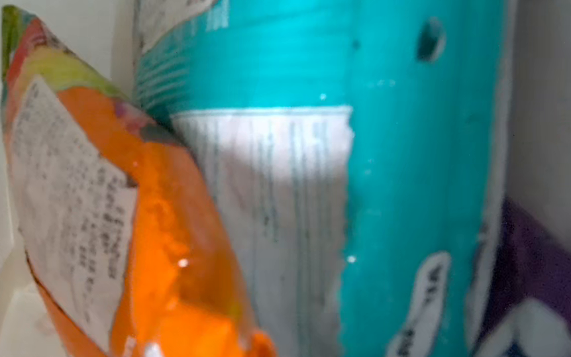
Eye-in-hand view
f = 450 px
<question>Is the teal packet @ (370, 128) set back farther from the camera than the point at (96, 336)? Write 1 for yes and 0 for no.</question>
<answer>0</answer>
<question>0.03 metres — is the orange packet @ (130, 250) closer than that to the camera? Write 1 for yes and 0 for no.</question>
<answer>0</answer>
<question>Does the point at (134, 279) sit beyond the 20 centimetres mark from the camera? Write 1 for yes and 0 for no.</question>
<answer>0</answer>
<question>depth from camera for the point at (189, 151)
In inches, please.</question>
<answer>It's roughly 3.9 inches from the lens.</answer>
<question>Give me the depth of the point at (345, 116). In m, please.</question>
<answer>That's 0.073 metres.</answer>
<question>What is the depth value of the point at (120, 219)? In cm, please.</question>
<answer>Close to 8.9 centimetres.</answer>
